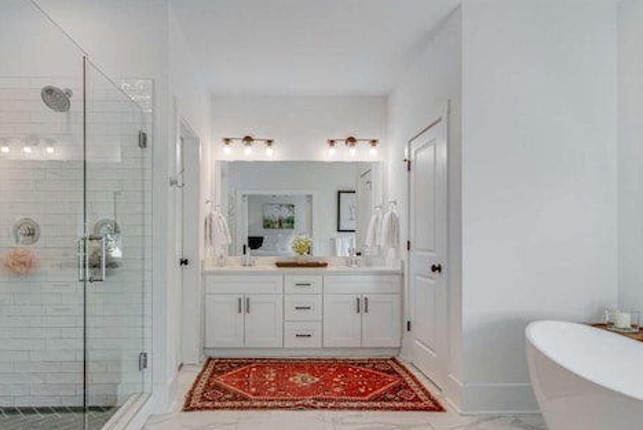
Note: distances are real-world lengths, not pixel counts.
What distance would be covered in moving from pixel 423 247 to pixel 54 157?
266 cm

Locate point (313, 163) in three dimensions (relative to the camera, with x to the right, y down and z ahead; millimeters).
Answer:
(-97, -536, 4784)

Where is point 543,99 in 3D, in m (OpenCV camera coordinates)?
(1.39, -0.72, 2.99)

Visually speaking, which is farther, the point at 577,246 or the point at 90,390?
the point at 577,246

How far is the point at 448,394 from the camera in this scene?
3.08m

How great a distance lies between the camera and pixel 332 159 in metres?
4.80

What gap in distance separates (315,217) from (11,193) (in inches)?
111

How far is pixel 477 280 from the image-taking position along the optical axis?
9.50 feet

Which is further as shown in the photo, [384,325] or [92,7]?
[384,325]

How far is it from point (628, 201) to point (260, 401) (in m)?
2.65

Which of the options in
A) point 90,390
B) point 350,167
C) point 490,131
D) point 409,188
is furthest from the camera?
point 350,167

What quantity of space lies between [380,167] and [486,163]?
6.42 feet

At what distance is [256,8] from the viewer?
295 cm

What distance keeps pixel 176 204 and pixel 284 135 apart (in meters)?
1.74

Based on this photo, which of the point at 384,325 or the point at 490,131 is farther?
the point at 384,325

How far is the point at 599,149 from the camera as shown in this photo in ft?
9.87

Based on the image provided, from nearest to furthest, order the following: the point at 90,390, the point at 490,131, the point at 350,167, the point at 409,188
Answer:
the point at 90,390, the point at 490,131, the point at 409,188, the point at 350,167

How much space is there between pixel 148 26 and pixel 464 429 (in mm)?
3125

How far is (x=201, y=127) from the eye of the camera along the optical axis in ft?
13.5

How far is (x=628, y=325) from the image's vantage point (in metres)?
2.65

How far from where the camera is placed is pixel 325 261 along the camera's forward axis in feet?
15.5

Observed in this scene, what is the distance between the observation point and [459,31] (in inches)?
118

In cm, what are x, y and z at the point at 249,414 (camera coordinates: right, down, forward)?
(-46, 126, 279)
